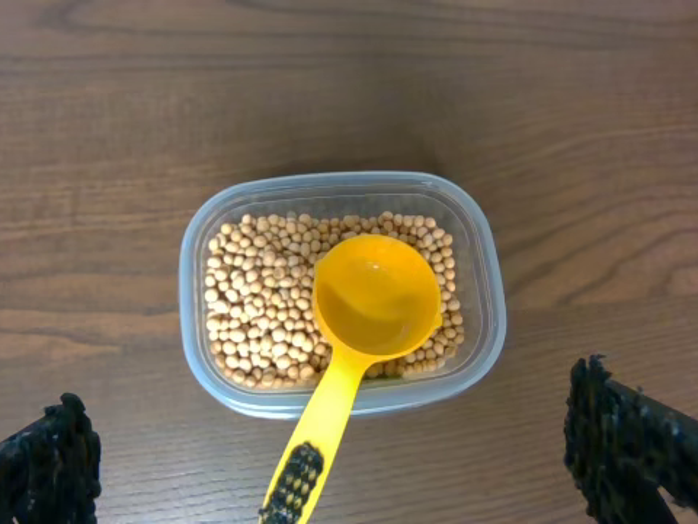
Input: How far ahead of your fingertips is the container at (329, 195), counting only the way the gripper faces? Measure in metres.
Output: Approximately 0.18 metres.
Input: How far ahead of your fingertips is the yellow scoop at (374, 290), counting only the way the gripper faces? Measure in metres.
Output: Approximately 0.15 metres.
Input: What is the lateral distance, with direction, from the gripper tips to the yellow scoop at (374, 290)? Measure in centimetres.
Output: Right: 3 centimetres.
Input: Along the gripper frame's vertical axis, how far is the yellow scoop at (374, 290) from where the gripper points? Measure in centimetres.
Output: Down: 5 centimetres.
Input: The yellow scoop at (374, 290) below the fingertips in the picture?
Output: No.
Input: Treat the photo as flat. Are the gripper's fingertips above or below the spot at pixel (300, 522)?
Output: Above.
